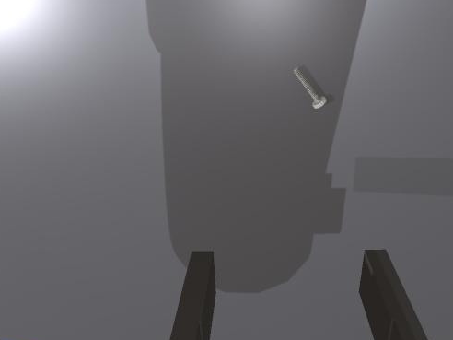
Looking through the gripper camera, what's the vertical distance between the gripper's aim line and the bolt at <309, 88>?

Up 0.047 m.

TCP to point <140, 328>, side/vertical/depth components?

Left 0.095 m, down 0.129 m, forward 0.085 m.

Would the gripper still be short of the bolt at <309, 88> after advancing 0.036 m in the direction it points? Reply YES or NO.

YES.

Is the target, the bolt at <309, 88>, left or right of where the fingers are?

Right.

